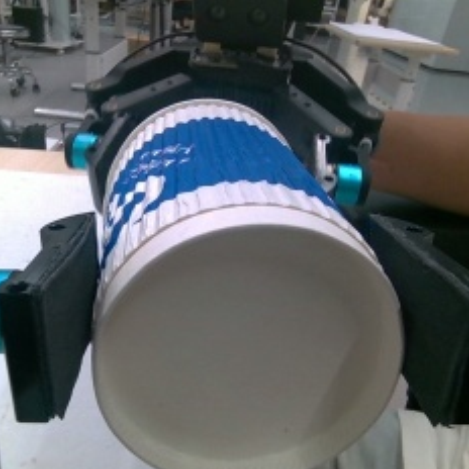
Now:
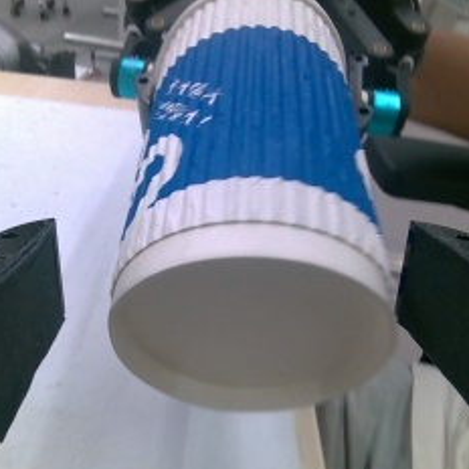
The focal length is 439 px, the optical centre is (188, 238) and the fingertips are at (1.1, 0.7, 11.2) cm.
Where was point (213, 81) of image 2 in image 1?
[185, 142]
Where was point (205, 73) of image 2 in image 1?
[176, 141]
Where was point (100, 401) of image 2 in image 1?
out of view
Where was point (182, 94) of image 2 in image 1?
[157, 154]
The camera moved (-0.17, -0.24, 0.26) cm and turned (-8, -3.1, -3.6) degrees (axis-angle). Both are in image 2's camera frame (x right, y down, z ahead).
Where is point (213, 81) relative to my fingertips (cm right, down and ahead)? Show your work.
In image 1: (185, 142)
Lens distortion: small
Corrected for the turn = (185, 142) rotated by (8, 3.1, 3.6) degrees = (217, 76)
Shift in y = 76 − 81 = -5 px, too small to triangulate
Depth by eye ≈ 12.7 cm
Right of the camera = (x − centre x) × depth / focal length = (213 − 188) × 12.7 / 439 = 0.7 cm
Down from the camera = (y − centre y) × depth / focal length = (81 − 238) × 12.7 / 439 = -4.5 cm
Offset = (right, down, depth) − fingertips = (0.7, -4.5, 12.7) − (1.1, 0.7, 11.2) = (-0.4, -5.2, 1.5) cm
If I closed now, would that point be between the fingertips? no
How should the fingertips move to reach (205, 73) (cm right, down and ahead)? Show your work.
In image 1: (176, 141)
Lens distortion: small
Corrected for the turn = (176, 141) rotated by (8, 3.1, 3.6) degrees = (208, 74)
Shift in x = 208 − 205 = 3 px, too small to triangulate
Depth by eye ≈ 13.1 cm
Right of the camera = (x − centre x) × depth / focal length = (205 − 188) × 13.1 / 439 = 0.5 cm
Down from the camera = (y − centre y) × depth / focal length = (73 − 238) × 13.1 / 439 = -4.9 cm
Offset = (right, down, depth) − fingertips = (0.5, -4.9, 13.1) − (1.1, 0.7, 11.2) = (-0.6, -5.6, 1.9) cm
If I closed now, would that point be between the fingertips? no
